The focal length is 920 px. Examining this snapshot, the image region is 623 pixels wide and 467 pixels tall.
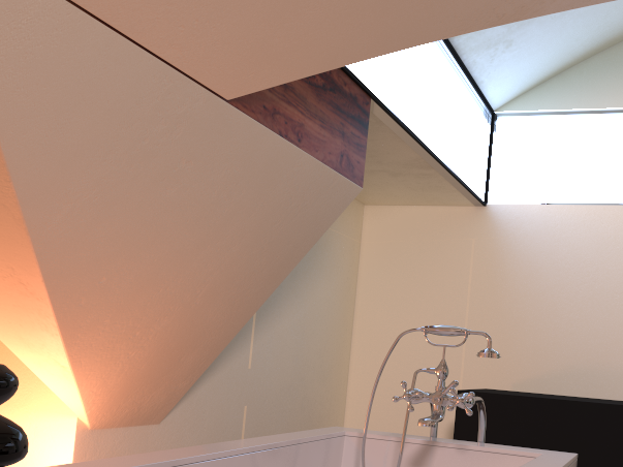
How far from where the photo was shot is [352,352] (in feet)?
19.8

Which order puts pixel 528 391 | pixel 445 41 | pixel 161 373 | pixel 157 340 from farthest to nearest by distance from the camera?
pixel 528 391 → pixel 445 41 → pixel 161 373 → pixel 157 340

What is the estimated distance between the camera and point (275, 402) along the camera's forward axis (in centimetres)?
488

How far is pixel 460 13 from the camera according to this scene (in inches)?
102

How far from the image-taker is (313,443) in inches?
105

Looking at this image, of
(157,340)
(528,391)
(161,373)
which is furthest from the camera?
(528,391)

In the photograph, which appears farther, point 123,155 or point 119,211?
point 119,211

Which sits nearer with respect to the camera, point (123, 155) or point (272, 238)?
point (123, 155)

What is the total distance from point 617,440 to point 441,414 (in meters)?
2.01

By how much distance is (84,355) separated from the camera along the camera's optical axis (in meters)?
2.86

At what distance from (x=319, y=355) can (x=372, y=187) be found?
3.47 ft

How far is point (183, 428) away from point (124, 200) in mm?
1774

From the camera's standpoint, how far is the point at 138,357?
10.4 ft

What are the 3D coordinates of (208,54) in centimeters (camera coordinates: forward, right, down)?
(224, -25, -43)

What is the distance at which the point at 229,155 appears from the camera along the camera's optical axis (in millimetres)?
2685

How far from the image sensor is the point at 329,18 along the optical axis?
2.33 m

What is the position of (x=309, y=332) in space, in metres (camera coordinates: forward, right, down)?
(5.31, -0.01, 0.57)

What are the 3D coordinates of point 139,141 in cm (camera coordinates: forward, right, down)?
(232, -43, -23)

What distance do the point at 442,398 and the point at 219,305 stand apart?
1012mm

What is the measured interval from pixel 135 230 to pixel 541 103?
391 cm

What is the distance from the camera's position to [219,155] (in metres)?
2.64

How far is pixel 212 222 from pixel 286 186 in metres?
0.33

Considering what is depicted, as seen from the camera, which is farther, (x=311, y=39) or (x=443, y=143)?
(x=443, y=143)
